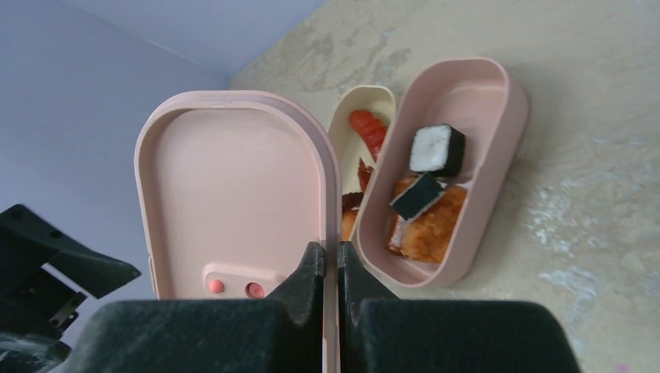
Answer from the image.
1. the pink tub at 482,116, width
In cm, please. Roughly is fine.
Roughly 11 centimetres.
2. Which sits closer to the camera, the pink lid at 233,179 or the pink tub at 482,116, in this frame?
The pink lid.
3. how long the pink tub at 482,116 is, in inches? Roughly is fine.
Roughly 7 inches.
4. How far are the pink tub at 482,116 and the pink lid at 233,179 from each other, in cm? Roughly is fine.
Roughly 23 centimetres.
